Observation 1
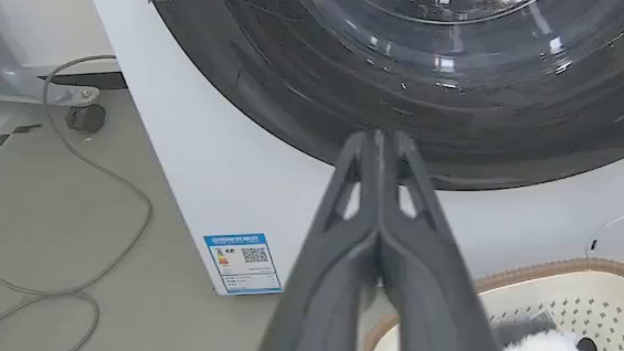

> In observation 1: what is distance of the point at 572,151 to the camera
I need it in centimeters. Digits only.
43.0
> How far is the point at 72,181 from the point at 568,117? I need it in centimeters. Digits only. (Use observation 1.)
83.1
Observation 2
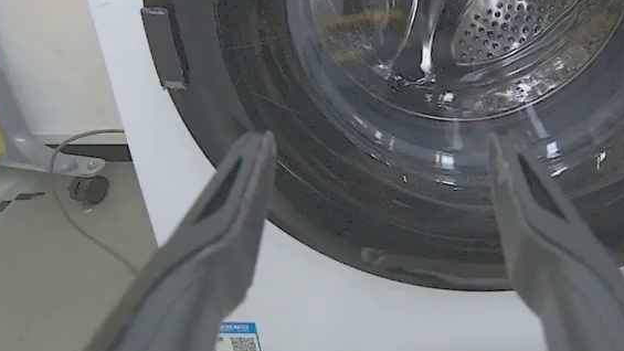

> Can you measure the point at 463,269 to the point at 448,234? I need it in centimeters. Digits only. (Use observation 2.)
3.6
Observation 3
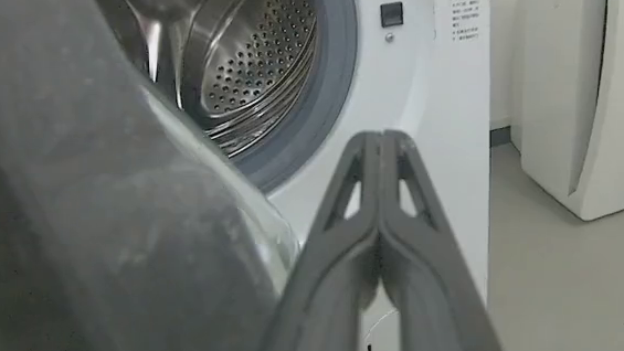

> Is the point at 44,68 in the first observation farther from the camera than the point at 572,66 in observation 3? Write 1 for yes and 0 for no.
1
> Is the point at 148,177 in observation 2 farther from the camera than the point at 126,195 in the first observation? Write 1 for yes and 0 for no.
0
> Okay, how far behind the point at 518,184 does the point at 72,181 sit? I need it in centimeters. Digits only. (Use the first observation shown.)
51.5
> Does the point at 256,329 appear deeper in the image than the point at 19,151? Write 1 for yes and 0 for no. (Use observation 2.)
0
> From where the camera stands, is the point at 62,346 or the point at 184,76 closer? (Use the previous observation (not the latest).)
point at 184,76
